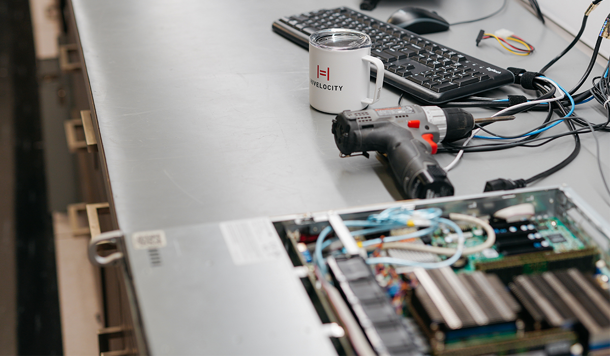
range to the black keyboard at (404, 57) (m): 1.39
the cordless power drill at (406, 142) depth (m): 1.12
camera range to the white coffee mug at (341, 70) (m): 1.23
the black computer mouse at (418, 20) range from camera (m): 1.56
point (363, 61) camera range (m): 1.23
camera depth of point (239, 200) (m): 1.09
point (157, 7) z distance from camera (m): 1.69
